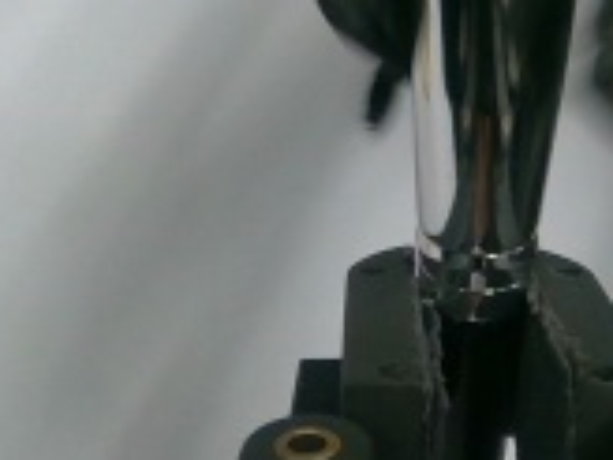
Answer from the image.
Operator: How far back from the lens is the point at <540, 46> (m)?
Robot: 0.075 m
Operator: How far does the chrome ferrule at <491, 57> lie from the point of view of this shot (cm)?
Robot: 7.5 cm
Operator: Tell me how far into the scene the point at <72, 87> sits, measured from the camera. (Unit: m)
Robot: 0.234 m
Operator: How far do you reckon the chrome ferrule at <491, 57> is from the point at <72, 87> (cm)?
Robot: 17.9 cm
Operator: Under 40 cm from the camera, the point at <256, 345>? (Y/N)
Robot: Y
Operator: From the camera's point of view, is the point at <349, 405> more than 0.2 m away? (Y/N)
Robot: N
